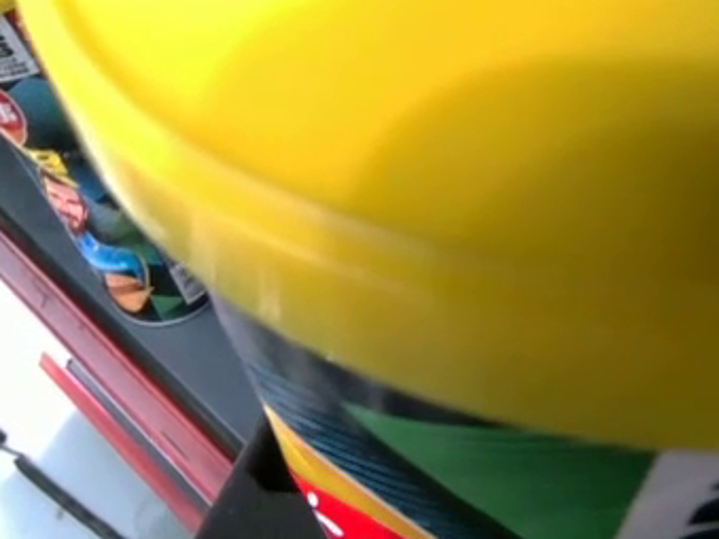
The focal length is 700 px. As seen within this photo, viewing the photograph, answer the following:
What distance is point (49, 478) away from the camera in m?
1.342

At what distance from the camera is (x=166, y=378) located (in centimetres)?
39.0

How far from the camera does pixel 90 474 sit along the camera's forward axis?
4.397ft

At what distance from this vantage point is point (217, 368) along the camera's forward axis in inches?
15.61

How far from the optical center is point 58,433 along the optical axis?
4.573 ft

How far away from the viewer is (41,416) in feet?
4.655
